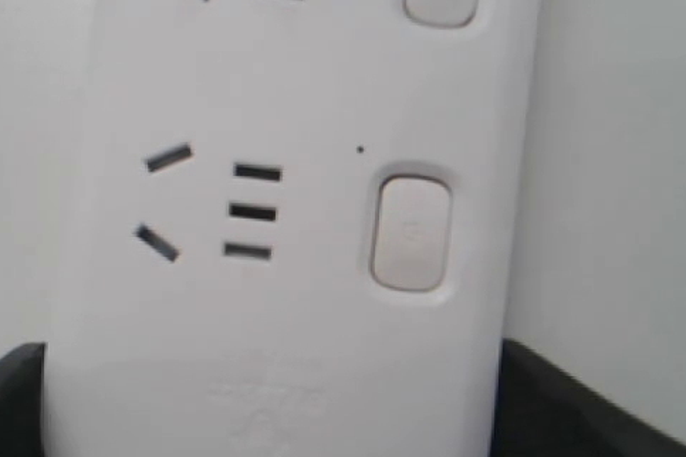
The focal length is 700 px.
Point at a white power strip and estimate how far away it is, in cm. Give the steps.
Location: (271, 362)
Opposite edges: (78, 198), (509, 247)
Span in pixels = √((509 − 78)² + (247 − 198)²) = 434 px
True span ≈ 7.0 cm
Depth = focal length × true span ÷ span in pixels = 700 × 7.0 ÷ 434 = 11.3 cm
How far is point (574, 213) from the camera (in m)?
0.142
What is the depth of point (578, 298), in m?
0.141
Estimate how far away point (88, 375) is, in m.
0.109
